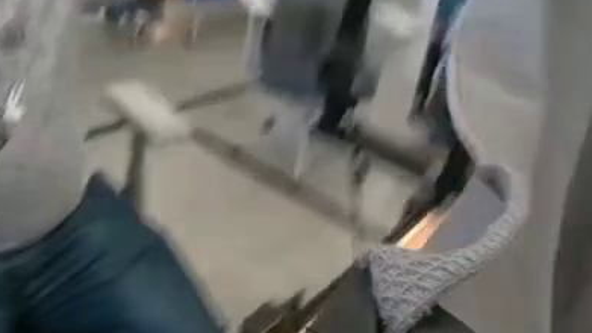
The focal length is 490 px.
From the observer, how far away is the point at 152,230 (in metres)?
0.94

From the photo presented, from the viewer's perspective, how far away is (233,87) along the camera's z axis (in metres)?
3.25

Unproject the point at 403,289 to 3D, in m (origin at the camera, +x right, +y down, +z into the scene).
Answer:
(0.020, 0.023, 0.089)

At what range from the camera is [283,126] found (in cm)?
285.2

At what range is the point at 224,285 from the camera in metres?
1.74

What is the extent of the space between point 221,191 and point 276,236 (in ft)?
1.26

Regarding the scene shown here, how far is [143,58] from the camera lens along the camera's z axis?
11.442 feet

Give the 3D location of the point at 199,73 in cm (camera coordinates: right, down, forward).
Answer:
(-63.2, -60.7, 338.1)

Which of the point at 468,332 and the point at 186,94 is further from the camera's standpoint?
the point at 186,94

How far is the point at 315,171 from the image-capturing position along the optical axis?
2485mm

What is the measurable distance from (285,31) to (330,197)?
767 millimetres

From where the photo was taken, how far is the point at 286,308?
1.581 ft

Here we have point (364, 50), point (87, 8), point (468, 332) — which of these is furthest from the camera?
point (364, 50)

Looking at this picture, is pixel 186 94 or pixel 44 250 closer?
pixel 44 250

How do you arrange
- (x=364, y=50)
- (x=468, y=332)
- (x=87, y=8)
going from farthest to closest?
(x=364, y=50)
(x=87, y=8)
(x=468, y=332)

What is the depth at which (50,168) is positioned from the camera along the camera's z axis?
0.78m

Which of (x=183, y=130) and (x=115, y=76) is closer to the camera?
(x=183, y=130)

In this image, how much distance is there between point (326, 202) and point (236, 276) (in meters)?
0.65

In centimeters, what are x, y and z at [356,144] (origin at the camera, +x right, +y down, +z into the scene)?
(11.0, -3.8, 88.5)

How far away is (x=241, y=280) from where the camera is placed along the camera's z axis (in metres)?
1.77

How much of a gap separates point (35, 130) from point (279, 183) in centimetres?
166.7

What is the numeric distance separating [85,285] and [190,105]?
7.259 ft

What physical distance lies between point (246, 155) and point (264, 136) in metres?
0.22
